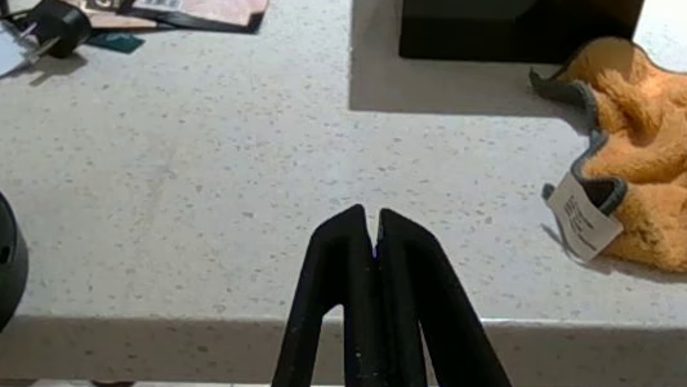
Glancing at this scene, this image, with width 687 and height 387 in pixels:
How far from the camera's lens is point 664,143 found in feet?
1.337

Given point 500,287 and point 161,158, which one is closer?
point 500,287

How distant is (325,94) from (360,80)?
0.082 ft

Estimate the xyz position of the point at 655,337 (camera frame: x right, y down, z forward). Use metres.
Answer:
(0.126, 0.058, 0.345)

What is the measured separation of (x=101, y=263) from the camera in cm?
36.1

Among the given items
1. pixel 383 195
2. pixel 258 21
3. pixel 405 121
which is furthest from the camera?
pixel 258 21

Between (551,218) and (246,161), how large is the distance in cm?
14.9

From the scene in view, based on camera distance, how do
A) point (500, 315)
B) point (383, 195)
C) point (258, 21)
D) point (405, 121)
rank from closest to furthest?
point (500, 315)
point (383, 195)
point (405, 121)
point (258, 21)

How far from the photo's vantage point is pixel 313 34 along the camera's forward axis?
543 millimetres

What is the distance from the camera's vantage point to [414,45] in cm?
51.1

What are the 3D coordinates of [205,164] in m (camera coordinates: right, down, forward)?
(-0.070, -0.015, 0.421)

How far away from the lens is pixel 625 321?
0.344m

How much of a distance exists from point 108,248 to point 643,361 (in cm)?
23.5

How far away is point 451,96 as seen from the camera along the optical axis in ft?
1.585

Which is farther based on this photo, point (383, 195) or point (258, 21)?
point (258, 21)

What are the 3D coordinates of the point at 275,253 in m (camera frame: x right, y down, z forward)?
(-0.031, 0.026, 0.370)

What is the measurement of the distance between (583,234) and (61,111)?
0.279 metres

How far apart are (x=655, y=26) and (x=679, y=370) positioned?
274 millimetres

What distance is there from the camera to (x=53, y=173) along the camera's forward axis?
41.2 centimetres

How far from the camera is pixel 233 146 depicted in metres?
0.435

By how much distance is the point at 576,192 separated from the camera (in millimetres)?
377

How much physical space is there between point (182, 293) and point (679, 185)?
0.755 ft
